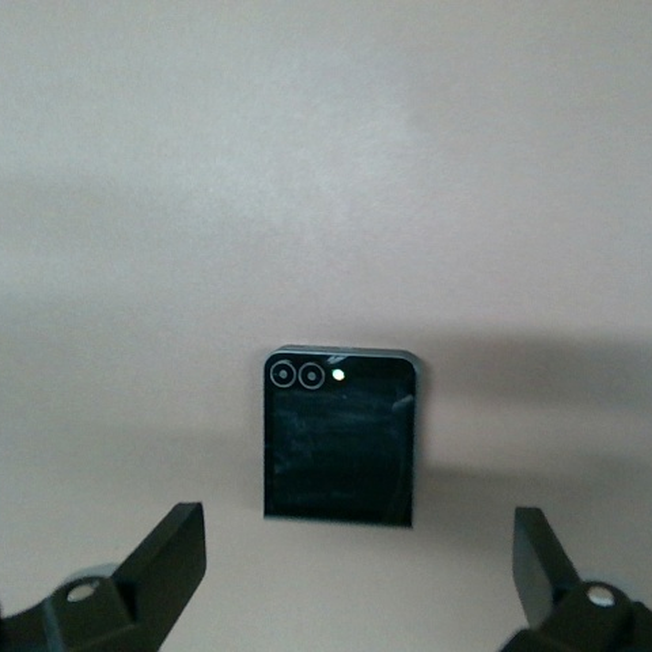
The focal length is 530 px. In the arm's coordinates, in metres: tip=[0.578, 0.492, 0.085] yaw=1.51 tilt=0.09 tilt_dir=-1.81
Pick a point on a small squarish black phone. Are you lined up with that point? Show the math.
Small squarish black phone: at (340, 438)
Going straight down, the gripper lands at: (387, 443)
Gap right in the image ≈ -0.022 m
Gap up in the image ≈ 0.002 m
Image right, in the arm's axes = (cos(yaw), sin(yaw)) = (cos(1.51), sin(1.51)) = (0.061, 0.998)
Image up, in the arm's axes = (-sin(yaw), cos(yaw)) = (-0.998, 0.061)
Move = gap right * image right + gap up * image up = -0.022 * (0.061, 0.998) + 0.002 * (-0.998, 0.061) = (-0.003, -0.022) m
New position = tip + move = (0.578, 0.492) + (-0.003, -0.022) = (0.575, 0.470) m
Length of the move = sqrt((-0.003)^2 + (-0.022)^2) = 0.022 m
Lined up (within 0.02 m)? 0.022 >= 0.02, so no
